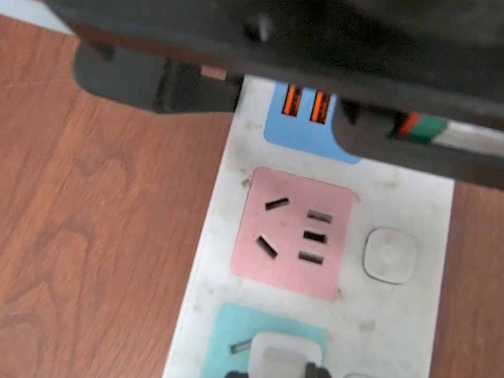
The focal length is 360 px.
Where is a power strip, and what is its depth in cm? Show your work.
Position in the image: (373, 325)
Edges: (185, 294), (430, 360)
Size in pixels = √((430 − 185)² + (360 − 294)²) = 254 px
Real size ≈ 7.9 cm
Distance = focal length × real size ÷ size in pixels = 360 × 7.9 ÷ 254 = 11.2 cm
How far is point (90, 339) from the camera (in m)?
0.14
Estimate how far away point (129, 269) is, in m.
0.15
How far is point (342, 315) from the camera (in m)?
0.11
